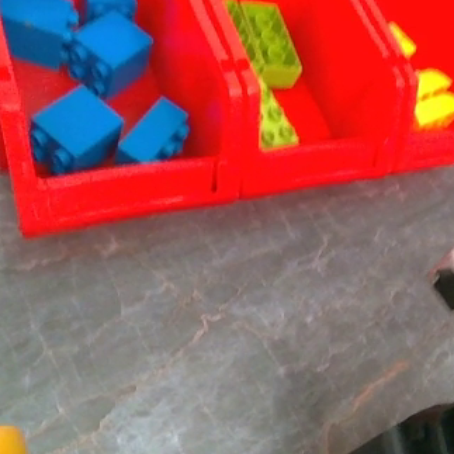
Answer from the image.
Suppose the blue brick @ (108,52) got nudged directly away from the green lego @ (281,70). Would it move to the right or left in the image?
left
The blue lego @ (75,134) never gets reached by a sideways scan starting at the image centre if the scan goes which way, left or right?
right
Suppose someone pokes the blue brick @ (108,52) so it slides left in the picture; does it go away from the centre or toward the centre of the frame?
away from the centre
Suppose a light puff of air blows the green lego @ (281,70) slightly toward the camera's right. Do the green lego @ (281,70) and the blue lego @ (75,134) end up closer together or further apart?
further apart
